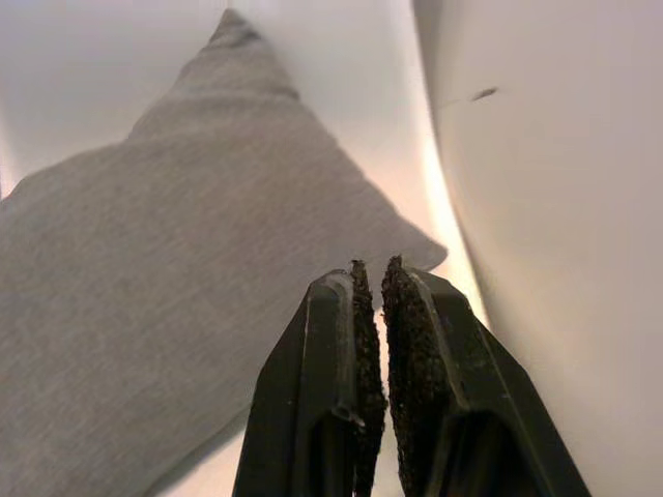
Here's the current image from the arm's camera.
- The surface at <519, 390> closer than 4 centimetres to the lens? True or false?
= False
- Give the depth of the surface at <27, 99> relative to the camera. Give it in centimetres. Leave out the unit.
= 35
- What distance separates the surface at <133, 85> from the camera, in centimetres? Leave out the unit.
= 36
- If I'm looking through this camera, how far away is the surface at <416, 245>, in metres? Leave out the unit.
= 0.33
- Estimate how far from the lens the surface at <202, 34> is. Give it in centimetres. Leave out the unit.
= 34
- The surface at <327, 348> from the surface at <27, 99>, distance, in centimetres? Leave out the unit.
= 40
